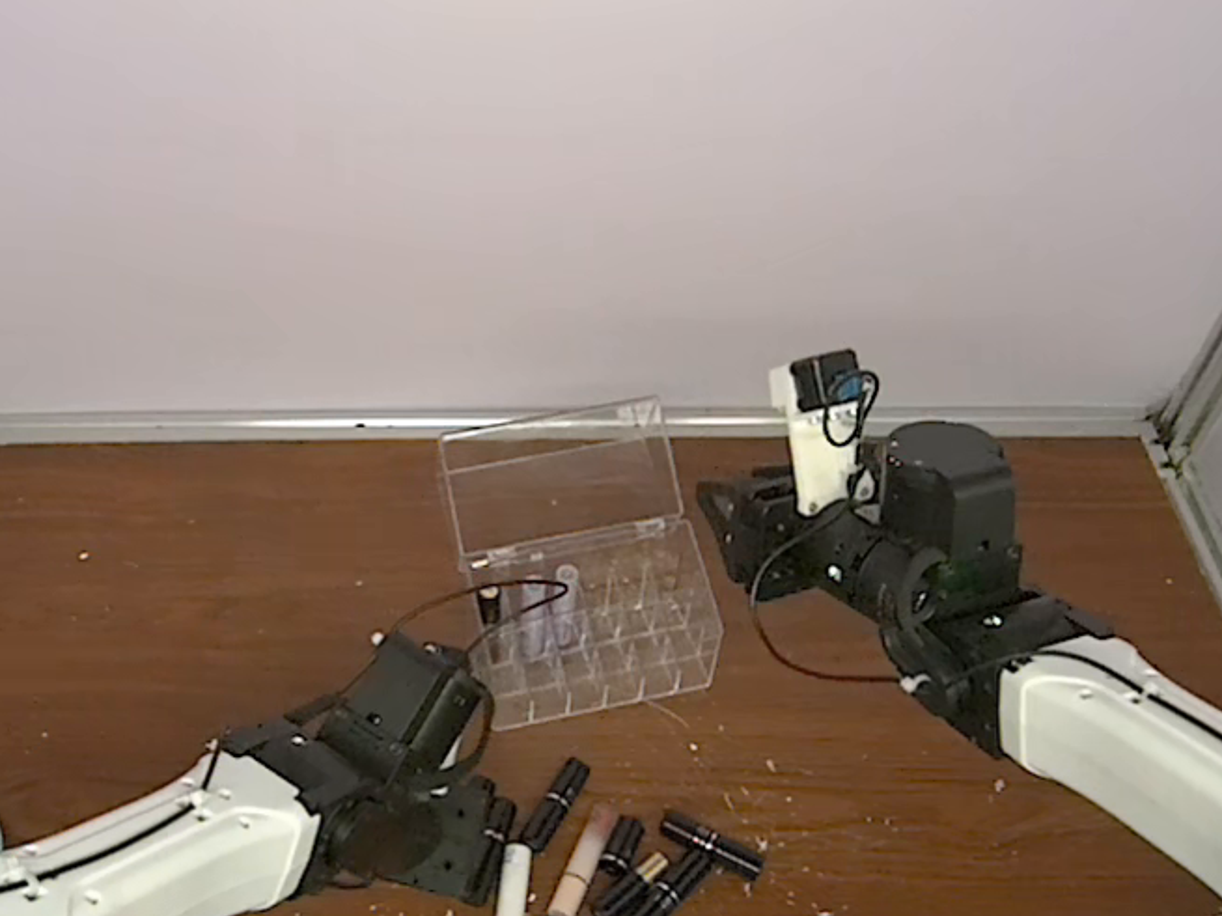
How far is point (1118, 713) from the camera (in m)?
0.594
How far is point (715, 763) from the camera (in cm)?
101.4
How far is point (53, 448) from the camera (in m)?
1.264
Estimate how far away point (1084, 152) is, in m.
1.042
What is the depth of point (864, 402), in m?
0.769
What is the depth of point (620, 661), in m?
1.068
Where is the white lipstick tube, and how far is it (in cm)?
(512, 898), 93.1 cm
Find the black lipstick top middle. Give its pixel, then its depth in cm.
(571, 778), 98.7 cm
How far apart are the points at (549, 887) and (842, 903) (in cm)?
20.3
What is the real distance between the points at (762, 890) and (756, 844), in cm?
3.6
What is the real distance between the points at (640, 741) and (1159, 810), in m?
0.492
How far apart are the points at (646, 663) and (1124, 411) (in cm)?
57.2
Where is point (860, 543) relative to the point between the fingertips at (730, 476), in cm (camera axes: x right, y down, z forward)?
4.8, 4.5, -13.0
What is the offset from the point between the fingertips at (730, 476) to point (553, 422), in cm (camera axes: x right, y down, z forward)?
-10.8, -4.8, 13.7
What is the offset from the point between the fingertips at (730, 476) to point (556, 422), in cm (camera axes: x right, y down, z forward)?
-10.5, -4.9, 14.1
